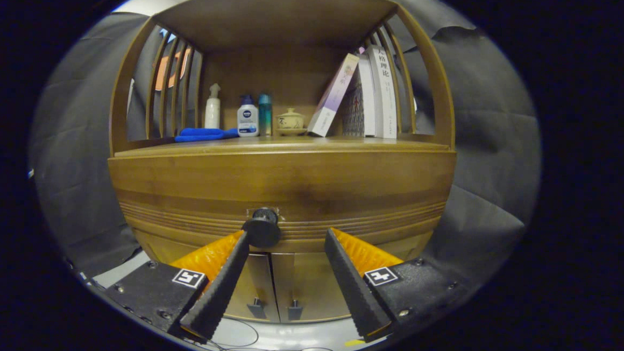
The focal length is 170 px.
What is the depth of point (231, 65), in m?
0.464
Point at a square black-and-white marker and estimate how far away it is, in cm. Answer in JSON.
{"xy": [190, 278], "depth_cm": 5.7}
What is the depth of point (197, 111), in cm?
48.2
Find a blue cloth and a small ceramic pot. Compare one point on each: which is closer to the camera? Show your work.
Blue cloth: pixel (192, 133), depth ≈ 35.8 cm
Small ceramic pot: pixel (290, 120), depth ≈ 41.6 cm
Compare the depths: 35.8 < 41.6
Answer: blue cloth
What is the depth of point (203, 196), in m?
0.172
